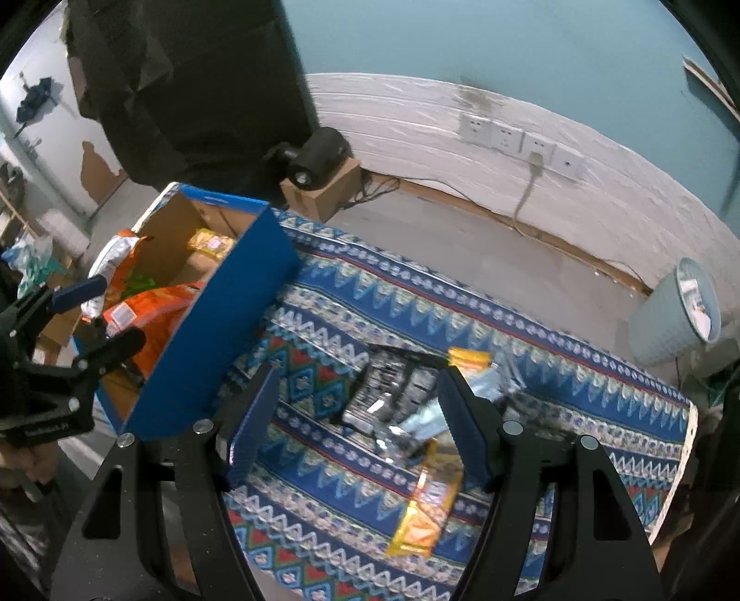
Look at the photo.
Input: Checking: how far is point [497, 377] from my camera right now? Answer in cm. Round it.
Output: ~23 centimetres
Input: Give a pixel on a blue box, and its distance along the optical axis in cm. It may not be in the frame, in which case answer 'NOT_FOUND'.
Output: [207, 323], 27 centimetres
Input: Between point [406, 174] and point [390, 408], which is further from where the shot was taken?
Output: point [406, 174]
